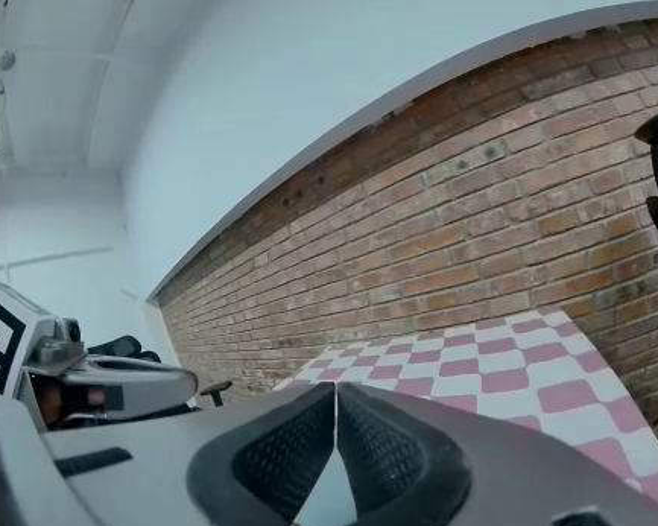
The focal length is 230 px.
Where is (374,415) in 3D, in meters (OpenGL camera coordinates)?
(0.016, -0.056, -0.073)

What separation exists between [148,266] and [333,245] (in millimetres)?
1984

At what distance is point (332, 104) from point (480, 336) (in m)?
0.77

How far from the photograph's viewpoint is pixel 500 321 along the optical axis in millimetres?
528

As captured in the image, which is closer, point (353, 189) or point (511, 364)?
point (511, 364)

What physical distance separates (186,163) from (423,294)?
1.38 meters

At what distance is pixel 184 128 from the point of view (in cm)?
113.0

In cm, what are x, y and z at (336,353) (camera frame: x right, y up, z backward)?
(2.6, -32.4, -78.7)

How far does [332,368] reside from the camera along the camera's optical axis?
671mm

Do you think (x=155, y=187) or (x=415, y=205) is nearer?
(x=415, y=205)

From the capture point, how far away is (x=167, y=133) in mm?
1276

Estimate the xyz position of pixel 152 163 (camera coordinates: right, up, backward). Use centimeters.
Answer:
(-139.3, 79.1, -148.8)

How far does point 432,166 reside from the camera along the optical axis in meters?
0.60

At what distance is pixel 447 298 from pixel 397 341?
20.9cm

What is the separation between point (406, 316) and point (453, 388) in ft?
1.15

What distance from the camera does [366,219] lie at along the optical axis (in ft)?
2.44

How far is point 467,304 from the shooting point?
0.60 m

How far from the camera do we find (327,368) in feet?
2.24

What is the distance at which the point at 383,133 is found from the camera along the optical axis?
2.170 ft

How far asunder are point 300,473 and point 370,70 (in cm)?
77.2

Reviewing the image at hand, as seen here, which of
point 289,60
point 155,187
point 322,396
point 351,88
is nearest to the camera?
point 322,396

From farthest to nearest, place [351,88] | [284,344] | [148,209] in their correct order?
1. [148,209]
2. [284,344]
3. [351,88]

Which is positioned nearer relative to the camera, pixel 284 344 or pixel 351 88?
pixel 351 88
